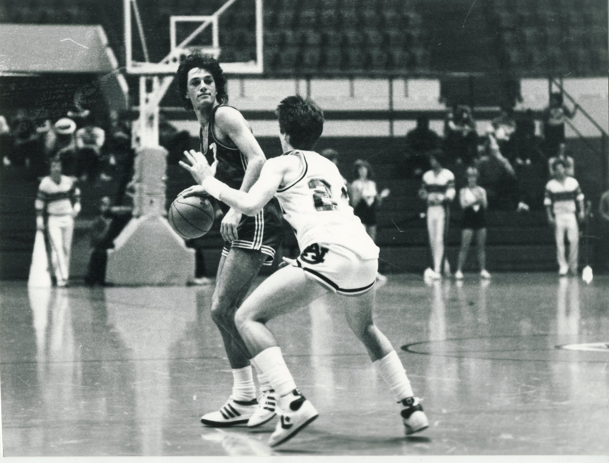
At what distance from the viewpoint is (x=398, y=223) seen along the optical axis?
18141 millimetres

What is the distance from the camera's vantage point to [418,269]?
56.5 ft

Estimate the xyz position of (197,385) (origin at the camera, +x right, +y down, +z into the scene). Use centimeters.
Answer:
(-73, 104, 632)

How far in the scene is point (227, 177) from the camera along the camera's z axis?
5344 millimetres

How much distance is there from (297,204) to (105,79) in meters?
15.4

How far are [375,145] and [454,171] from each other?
1882mm

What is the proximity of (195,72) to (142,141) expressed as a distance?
11.2 metres

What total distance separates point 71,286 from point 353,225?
10610mm

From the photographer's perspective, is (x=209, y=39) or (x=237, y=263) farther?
(x=209, y=39)

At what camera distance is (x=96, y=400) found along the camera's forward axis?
19.0ft

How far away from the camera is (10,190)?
17.9 m

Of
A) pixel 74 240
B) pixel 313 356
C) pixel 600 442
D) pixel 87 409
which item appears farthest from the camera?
pixel 74 240

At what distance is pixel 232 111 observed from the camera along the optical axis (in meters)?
5.19

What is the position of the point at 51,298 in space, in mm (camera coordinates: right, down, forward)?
(-3445, 915, 12719)

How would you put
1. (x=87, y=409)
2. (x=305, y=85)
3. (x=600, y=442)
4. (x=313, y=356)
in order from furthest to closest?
(x=305, y=85), (x=313, y=356), (x=87, y=409), (x=600, y=442)

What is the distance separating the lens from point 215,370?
6.89 metres

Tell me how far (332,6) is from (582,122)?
608cm

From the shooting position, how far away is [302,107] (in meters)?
4.72

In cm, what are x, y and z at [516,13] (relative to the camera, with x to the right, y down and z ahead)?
(492, -505, 2161)

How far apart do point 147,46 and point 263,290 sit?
1318 centimetres

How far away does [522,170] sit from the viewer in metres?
19.2

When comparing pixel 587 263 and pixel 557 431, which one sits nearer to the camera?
pixel 557 431
